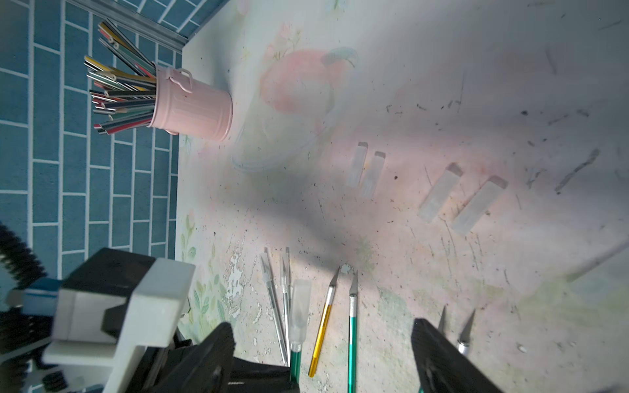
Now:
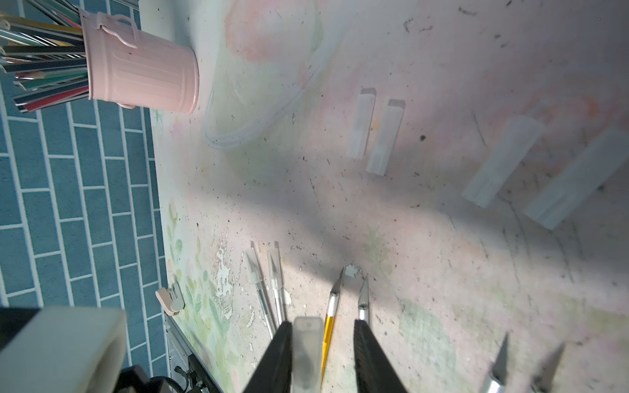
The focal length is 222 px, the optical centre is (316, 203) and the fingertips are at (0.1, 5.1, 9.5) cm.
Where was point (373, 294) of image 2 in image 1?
[361, 286]
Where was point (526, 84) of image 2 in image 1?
[451, 152]
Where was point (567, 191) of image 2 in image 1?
[472, 215]
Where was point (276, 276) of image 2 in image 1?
[285, 275]
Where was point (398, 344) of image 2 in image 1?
[377, 322]
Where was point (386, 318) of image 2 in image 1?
[369, 303]
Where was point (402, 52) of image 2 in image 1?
[384, 123]
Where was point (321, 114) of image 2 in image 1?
[330, 155]
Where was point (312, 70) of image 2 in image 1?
[325, 125]
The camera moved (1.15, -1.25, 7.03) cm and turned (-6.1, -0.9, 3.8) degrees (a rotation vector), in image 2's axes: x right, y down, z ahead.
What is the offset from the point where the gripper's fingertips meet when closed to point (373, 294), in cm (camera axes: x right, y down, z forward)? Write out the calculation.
Same point in image 1: (361, 286)
Lens distortion: small
With the camera's turn undone = (361, 286) rotated by (6.1, 0.9, -3.8) degrees = (368, 257)
Shift in y = 257 - 294 = -37 px
Pixels from centre = 257 - 203 = 54 px
Depth = (focal length · move down - pixels from centre · move ahead) / shift = (222 · (-1.25) - 54 · 7.03) / (-37) = (-277.5 - 379.62) / (-37) = -657.12 / (-37) = 17.8 cm
Right of the camera ≈ 4.6 cm
Down from the camera ≈ 6.8 cm
Offset = (right, down, depth) - fingertips = (4.6, 6.8, 17.8) - (0.1, 5.1, 9.5) = (4.5, 1.7, 8.3) cm
Between the fingers? no
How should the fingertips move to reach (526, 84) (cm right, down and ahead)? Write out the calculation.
Same point in image 1: (451, 152)
Lens distortion: small
With the camera's turn undone = (451, 152) rotated by (6.1, 0.9, -3.8) degrees = (456, 116)
Shift in x = 456 - 526 = -70 px
Pixels from centre = 456 - 316 = 140 px
Depth = (focal length · move right - pixels from centre · move ahead) / shift = (222 · 1.15 - 140 · 7.03) / (-70) = (255.3 - 984.2) / (-70) = -728.9 / (-70) = 10.4 cm
Right of the camera ≈ 9.9 cm
Down from the camera ≈ -5.3 cm
Offset = (right, down, depth) - fingertips = (9.9, -5.3, 10.4) - (0.1, 5.1, 9.5) = (9.8, -10.4, 0.9) cm
Between the fingers? no
